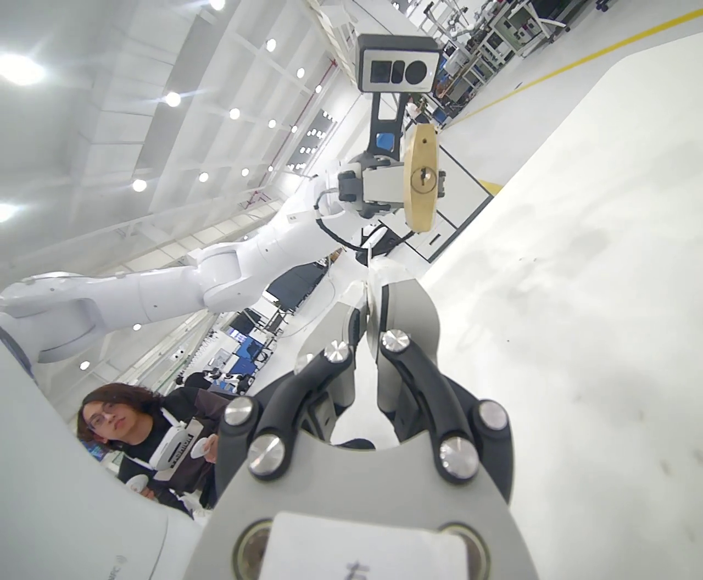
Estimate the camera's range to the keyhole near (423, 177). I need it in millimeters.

137 millimeters

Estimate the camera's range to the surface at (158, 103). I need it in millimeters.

3150 millimeters

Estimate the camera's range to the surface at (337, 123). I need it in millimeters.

5974 millimeters

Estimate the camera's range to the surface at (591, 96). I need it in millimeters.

402 millimeters

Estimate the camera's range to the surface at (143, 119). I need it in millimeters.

3138 millimeters

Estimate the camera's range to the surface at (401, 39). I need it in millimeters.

191 millimeters

